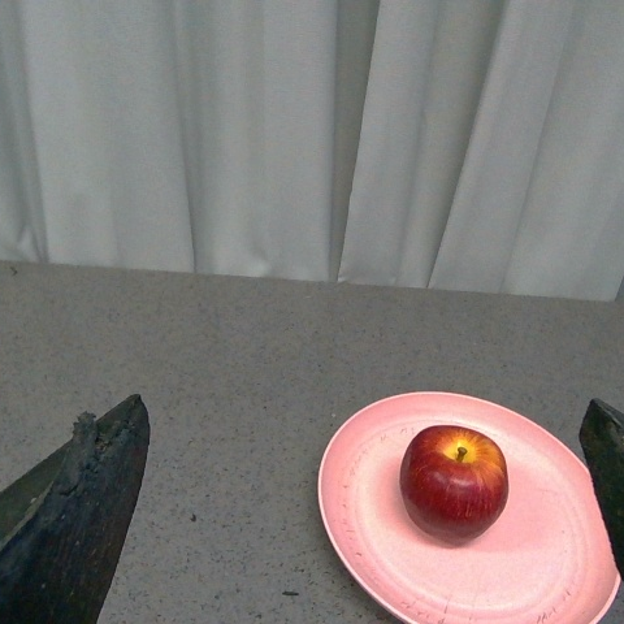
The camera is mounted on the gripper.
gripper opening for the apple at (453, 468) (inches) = 2.9
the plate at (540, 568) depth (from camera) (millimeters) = 373
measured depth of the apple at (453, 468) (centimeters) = 36.1
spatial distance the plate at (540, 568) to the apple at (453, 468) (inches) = 4.0
